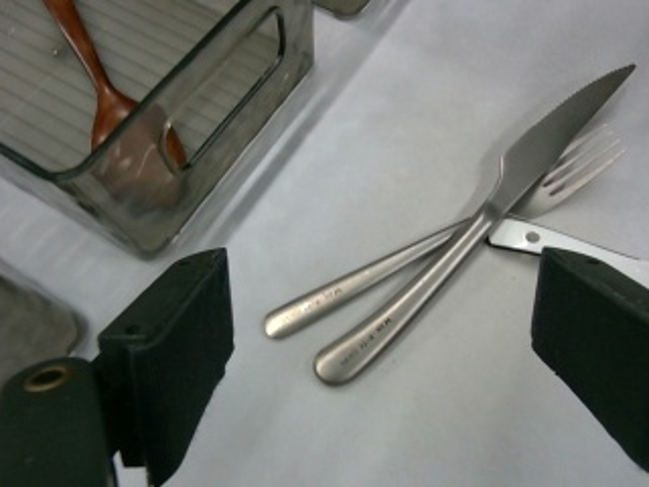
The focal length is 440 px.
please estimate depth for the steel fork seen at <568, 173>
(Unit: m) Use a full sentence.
The z-distance from the camera to the steel fork seen at <568, 173> is 0.227 meters.
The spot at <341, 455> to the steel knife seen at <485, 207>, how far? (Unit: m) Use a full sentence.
The spot at <341, 455> and the steel knife seen at <485, 207> sit about 0.129 meters from each other.
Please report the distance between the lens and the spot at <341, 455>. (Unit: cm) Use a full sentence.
Along the camera's viewing axis, the spot at <341, 455> is 17.9 centimeters out.
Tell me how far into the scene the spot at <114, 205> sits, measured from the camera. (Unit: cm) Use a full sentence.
The range from the camera to the spot at <114, 205> is 16.6 centimeters.
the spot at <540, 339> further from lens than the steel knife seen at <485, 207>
No
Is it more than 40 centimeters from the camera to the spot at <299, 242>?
No
